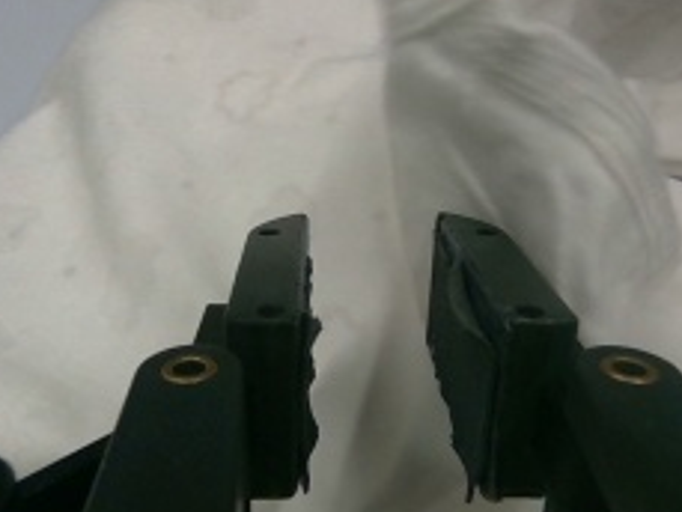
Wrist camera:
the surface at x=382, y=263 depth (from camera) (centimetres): 11.7
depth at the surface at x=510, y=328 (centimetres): 7.6
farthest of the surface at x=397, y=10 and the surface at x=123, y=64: surface at x=123, y=64
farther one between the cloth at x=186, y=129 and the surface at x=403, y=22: cloth at x=186, y=129
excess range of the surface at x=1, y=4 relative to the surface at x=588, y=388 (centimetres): 15.4
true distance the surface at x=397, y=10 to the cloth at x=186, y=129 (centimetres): 5.6
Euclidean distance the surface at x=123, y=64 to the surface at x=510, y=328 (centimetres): 12.6
